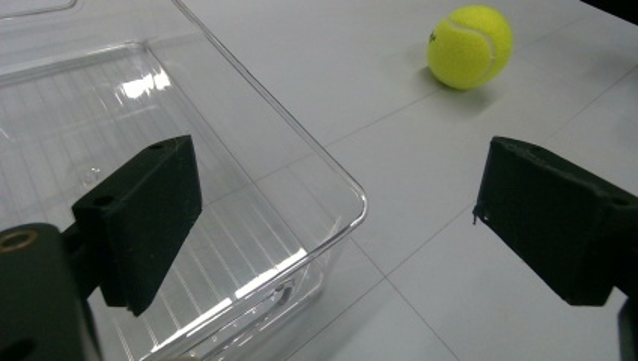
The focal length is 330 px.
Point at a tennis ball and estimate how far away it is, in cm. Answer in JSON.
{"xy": [470, 38], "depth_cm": 25.1}
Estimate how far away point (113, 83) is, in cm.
23.2
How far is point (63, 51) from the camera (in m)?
0.244
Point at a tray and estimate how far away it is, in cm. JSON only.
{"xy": [107, 92], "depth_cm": 22.6}
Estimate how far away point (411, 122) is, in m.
0.260
